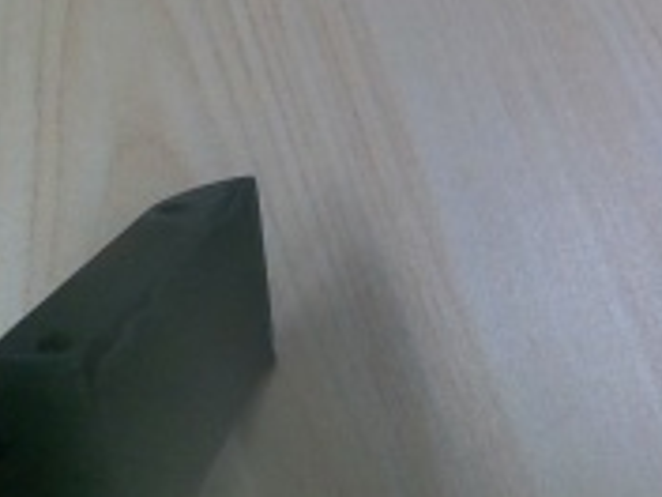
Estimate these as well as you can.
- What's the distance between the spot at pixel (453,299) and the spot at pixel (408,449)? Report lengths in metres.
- 0.019 m
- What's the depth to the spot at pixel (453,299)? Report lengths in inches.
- 4.1 in
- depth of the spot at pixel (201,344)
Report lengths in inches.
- 3.0 in
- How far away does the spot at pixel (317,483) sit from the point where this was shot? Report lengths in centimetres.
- 10.0 cm
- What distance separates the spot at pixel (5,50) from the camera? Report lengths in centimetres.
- 13.7 cm
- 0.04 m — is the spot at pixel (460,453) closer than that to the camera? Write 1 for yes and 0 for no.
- 0
